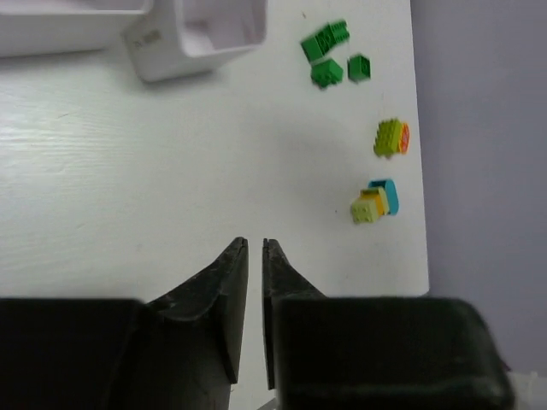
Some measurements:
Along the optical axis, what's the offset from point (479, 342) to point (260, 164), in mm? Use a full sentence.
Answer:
Seen from the camera, point (260, 164) lies further off than point (479, 342) by about 357 mm.
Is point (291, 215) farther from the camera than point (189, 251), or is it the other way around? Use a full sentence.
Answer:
When point (291, 215) and point (189, 251) are compared by camera distance, the farther is point (291, 215).
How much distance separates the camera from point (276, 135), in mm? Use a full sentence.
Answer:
Point (276, 135) appears at a camera distance of 408 mm.
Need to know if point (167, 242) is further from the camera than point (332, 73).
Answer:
No
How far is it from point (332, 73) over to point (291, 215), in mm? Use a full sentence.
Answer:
In the real scene, point (332, 73) and point (291, 215) are separated by 197 mm, point to point.
